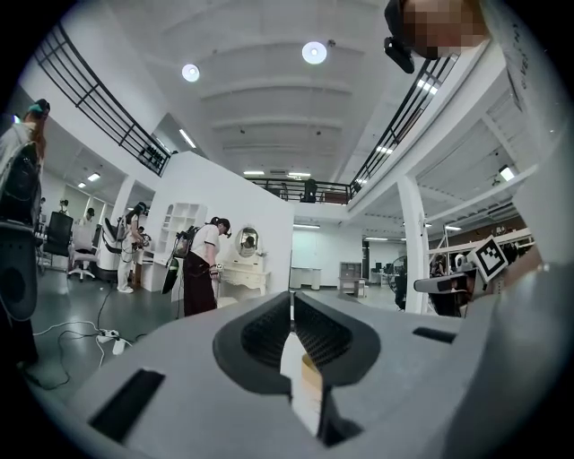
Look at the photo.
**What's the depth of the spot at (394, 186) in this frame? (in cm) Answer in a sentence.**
Seen from the camera, the spot at (394, 186) lies at a depth of 196.6 centimetres.

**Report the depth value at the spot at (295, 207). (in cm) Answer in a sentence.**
Relative to the camera, the spot at (295, 207) sits at a depth of 408.8 centimetres.

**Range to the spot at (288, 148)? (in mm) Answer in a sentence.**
From the viewpoint of this photo, the spot at (288, 148) is 5782 millimetres away.

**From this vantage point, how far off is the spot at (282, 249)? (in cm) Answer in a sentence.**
The estimated depth of the spot at (282, 249) from the camera is 240.3 centimetres.

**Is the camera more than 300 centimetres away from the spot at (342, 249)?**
Yes

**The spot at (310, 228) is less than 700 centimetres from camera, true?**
Yes

